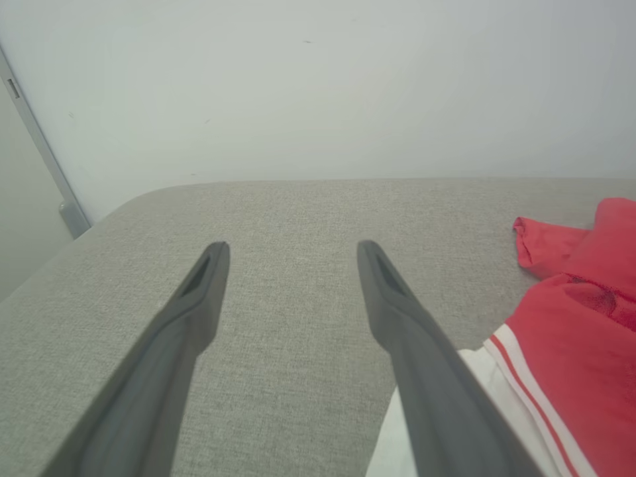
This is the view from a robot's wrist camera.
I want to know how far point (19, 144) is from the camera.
637 millimeters.
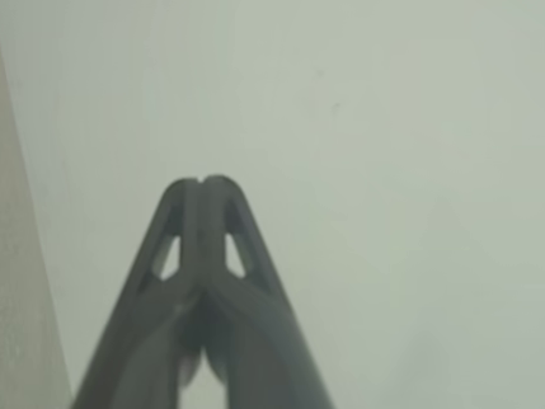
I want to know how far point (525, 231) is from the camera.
816 millimeters.
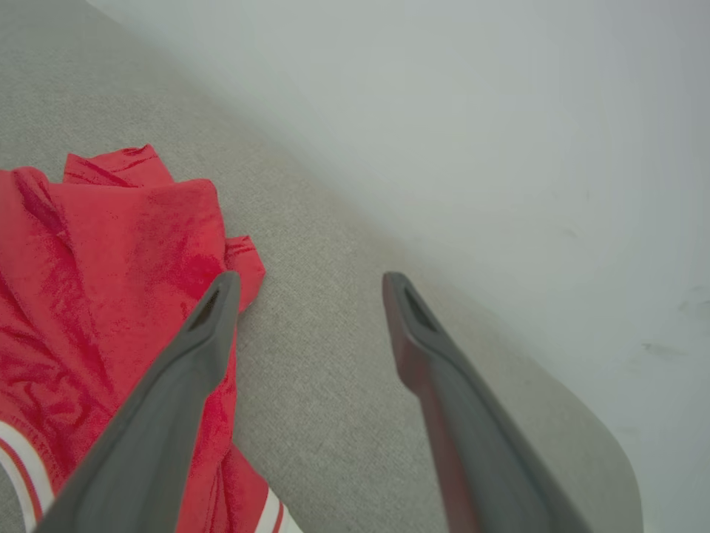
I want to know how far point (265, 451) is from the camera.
243 millimeters.
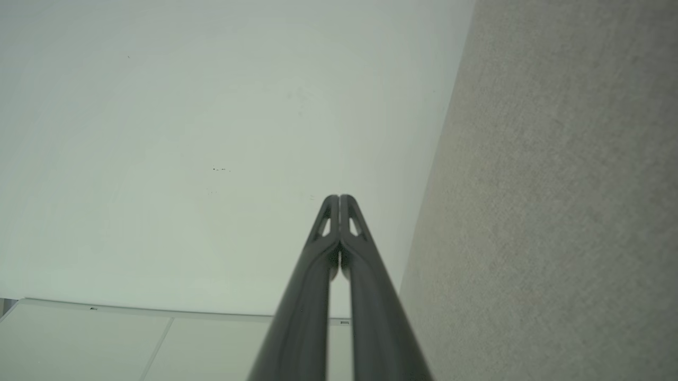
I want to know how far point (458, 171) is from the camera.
291 millimeters.
